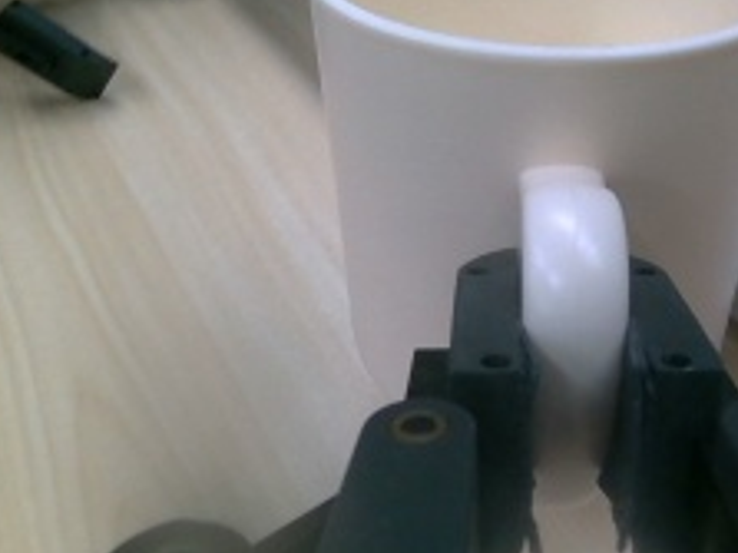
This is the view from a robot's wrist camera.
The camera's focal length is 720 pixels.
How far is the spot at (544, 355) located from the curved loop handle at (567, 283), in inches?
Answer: 0.4 inches.
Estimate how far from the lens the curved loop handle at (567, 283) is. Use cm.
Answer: 7.7 centimeters.
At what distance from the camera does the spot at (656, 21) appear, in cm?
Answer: 16.9 centimeters.
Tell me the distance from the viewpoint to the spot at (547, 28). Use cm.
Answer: 18.6 centimeters.
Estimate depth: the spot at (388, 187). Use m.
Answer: 0.116 meters.
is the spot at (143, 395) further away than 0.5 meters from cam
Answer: Nope.
